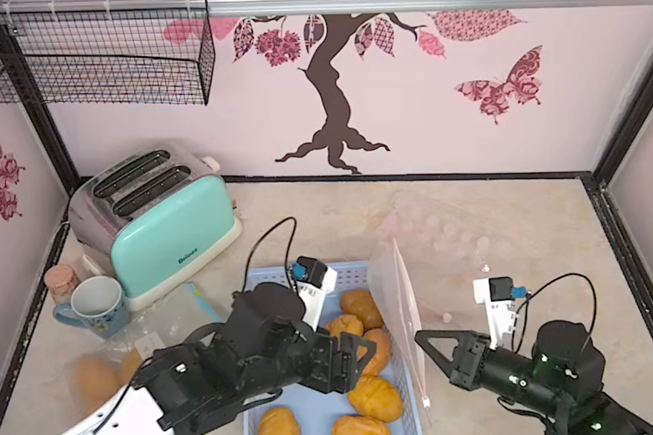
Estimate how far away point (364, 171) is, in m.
1.269
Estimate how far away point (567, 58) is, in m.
1.075
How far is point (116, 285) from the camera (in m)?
0.943
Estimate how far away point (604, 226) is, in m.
1.164
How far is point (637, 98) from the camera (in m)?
1.102
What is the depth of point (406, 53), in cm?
106.5
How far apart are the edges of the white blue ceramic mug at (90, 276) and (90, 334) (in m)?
0.097
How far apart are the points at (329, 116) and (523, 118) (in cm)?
41.0
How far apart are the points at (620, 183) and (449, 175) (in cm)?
37.4
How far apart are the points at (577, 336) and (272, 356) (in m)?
0.338
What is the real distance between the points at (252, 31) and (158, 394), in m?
0.724
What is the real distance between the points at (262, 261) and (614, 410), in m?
0.661
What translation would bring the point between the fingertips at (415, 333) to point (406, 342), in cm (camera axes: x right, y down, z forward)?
-1.3, 1.2, -0.1
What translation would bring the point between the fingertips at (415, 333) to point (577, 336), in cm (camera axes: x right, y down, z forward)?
15.3, -2.4, -14.5
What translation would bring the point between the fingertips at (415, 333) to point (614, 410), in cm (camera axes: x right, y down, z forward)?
19.6, 5.9, -14.1
